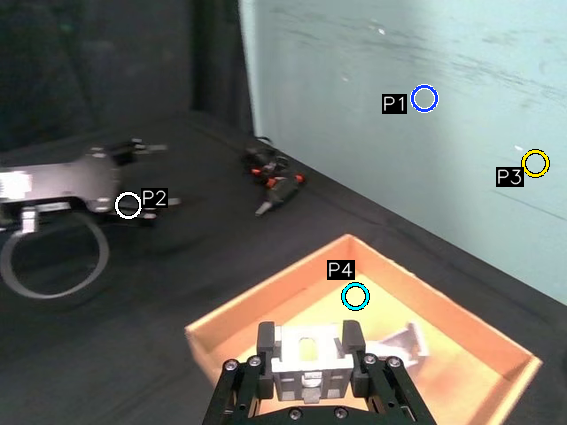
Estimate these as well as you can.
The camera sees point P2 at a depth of 32.6 cm.
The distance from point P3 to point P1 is 22.9 cm.
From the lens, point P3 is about 57.0 cm away.
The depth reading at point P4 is 36.9 cm.
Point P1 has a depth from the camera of 68.2 cm.
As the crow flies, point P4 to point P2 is 24.6 cm.
